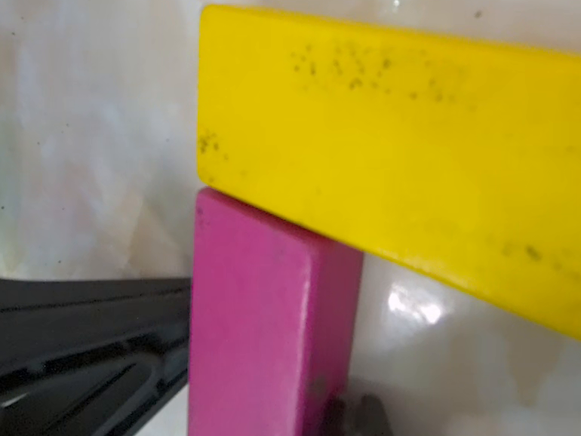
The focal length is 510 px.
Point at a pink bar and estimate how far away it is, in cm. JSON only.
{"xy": [277, 278], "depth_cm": 8.4}
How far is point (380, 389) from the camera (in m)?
0.097
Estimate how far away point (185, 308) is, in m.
0.098
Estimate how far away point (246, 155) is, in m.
0.084
